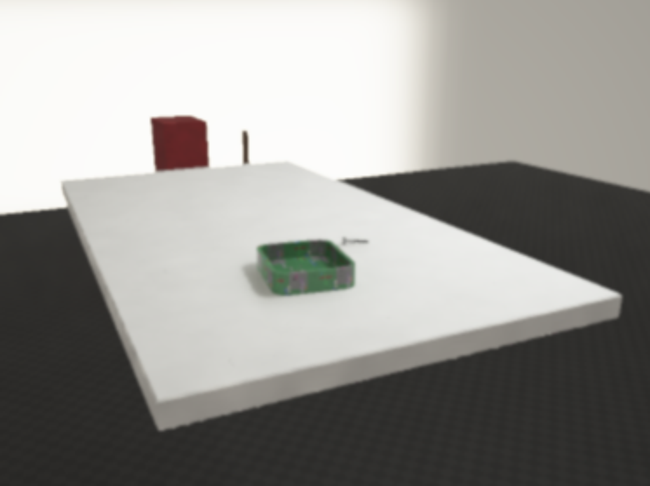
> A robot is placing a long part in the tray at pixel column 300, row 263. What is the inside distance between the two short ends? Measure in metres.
0.11
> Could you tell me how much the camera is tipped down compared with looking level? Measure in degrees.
18
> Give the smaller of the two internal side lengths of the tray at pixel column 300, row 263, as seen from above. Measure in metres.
0.09
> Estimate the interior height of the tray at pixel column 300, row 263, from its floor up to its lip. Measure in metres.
0.02
